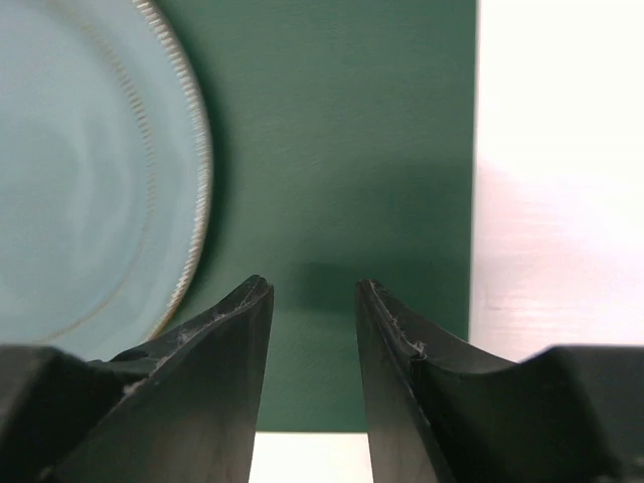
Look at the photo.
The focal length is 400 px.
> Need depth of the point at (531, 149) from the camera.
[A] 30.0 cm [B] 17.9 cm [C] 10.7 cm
B
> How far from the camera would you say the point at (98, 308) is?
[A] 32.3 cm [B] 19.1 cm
B
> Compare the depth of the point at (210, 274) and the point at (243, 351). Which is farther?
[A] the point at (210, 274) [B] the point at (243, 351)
A
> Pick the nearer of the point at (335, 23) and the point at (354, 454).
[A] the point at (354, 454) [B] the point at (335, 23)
B
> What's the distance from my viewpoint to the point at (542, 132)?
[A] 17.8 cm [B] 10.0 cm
A
